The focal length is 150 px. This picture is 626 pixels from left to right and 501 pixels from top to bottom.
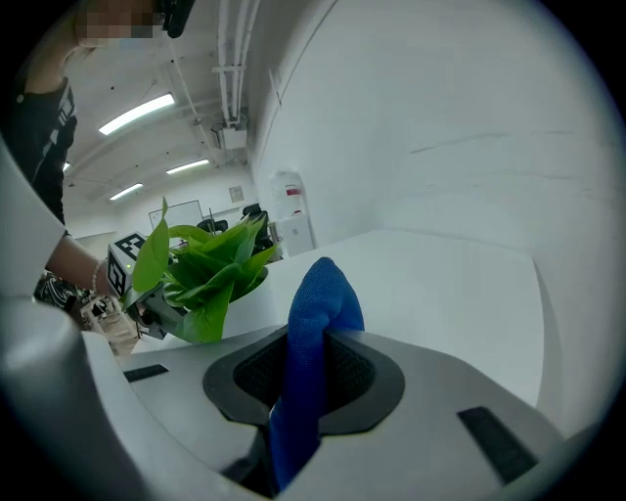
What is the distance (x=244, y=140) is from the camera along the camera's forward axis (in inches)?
115.31

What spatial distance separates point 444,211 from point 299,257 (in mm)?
544

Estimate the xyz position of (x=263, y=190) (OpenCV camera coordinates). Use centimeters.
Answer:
(-122.4, -151.6, 352.0)

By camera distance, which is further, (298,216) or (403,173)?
(298,216)

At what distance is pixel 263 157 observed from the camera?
254.7cm

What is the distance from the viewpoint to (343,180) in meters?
0.840

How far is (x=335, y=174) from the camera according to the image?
2.941ft

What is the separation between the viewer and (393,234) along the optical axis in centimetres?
59.5

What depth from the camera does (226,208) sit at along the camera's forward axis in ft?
16.804

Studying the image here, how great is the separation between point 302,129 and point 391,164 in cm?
93.1

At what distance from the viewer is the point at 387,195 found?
603 mm

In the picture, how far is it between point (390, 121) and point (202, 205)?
20.334ft

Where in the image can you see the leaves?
(201, 270)

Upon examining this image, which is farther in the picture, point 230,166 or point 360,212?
point 230,166

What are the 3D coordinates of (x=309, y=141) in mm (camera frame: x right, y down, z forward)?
(-18, -863, 1025)

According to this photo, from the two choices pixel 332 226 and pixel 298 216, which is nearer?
pixel 332 226

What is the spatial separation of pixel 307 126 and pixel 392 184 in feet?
2.914

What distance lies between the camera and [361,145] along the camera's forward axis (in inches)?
24.74
